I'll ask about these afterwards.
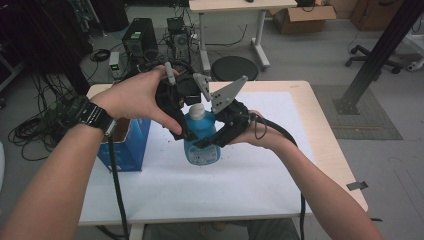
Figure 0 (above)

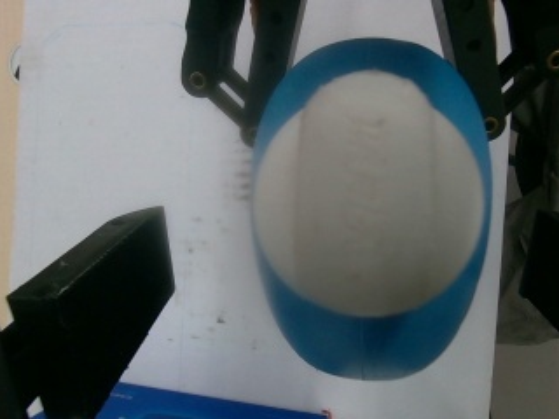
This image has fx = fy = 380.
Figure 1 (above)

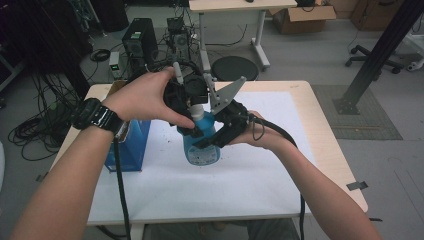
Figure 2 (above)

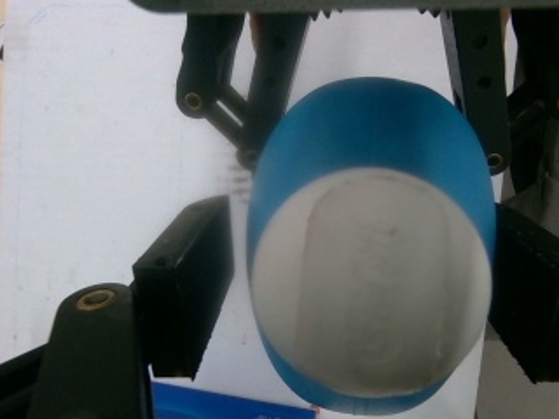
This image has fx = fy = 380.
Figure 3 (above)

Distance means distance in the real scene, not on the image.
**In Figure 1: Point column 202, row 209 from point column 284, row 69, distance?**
Around 30.7 cm.

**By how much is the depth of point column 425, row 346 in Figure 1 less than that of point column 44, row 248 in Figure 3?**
32.9 cm.

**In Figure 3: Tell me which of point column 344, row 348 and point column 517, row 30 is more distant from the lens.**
Point column 517, row 30.

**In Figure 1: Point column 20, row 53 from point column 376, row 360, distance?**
Around 50.4 cm.

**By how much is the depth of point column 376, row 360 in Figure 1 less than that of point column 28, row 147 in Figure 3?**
32.7 cm.

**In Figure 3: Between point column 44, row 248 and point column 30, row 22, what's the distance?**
Around 23.4 cm.

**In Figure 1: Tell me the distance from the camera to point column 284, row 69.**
Around 9.0 cm.

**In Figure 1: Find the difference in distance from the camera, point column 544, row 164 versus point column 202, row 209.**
Around 6.1 cm.

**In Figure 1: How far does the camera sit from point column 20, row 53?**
Around 43.2 cm.

